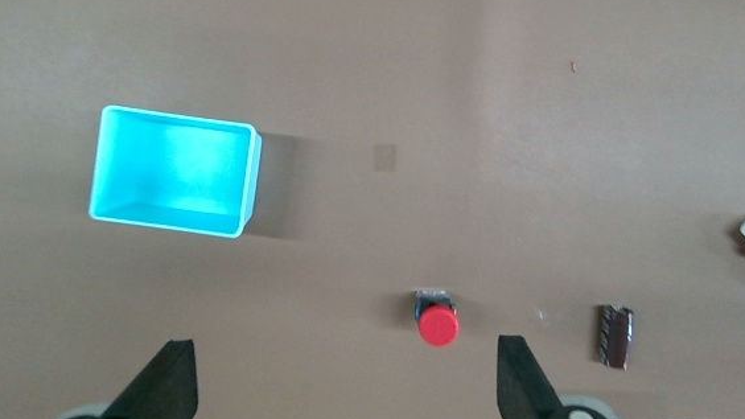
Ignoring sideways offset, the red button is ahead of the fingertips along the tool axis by 31.5 cm.
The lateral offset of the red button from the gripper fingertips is 6.3 cm to the right.
